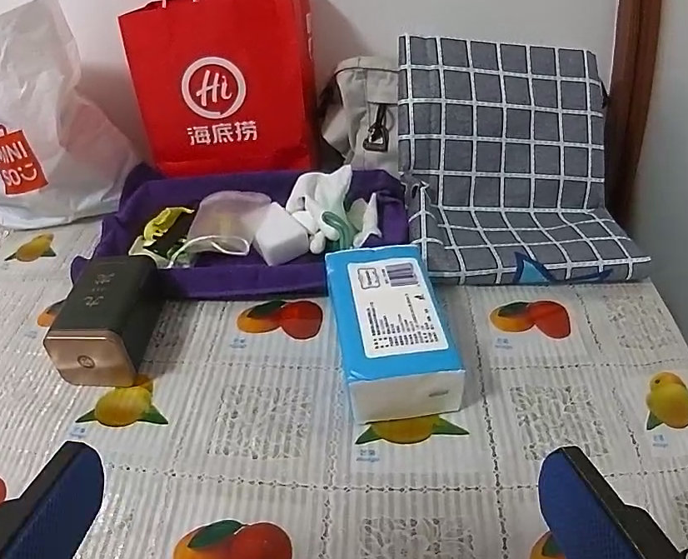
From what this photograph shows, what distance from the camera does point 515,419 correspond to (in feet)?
1.28

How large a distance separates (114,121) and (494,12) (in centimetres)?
61.2

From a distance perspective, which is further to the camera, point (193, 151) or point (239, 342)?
point (193, 151)

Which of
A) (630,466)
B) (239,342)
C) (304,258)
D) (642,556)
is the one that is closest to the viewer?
(642,556)

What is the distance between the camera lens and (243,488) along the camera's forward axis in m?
0.35

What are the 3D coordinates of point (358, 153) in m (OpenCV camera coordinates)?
(0.020, -0.166, 0.663)

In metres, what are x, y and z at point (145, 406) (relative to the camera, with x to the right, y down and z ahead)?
(-0.173, 0.111, 0.414)

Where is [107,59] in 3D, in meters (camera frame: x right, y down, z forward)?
(-0.363, -0.346, 0.683)

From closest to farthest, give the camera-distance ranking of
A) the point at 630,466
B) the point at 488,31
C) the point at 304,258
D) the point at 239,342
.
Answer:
the point at 630,466
the point at 239,342
the point at 304,258
the point at 488,31

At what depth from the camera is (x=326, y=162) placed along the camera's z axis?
2.355 feet

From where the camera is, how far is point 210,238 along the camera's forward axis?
1.775 feet

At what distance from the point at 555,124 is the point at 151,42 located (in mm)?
518

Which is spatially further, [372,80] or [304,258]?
[372,80]

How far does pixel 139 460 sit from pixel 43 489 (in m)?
0.32

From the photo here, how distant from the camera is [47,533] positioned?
0.08 metres

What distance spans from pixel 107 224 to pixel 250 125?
223 millimetres

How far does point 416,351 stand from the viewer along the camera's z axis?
1.238 feet

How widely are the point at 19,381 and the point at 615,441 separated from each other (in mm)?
555

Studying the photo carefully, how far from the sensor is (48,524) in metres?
0.08

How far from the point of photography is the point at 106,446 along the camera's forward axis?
1.232ft

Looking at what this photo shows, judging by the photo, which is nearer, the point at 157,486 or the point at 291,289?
the point at 157,486

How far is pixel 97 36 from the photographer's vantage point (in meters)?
0.66

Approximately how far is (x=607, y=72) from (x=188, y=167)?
66.6 centimetres
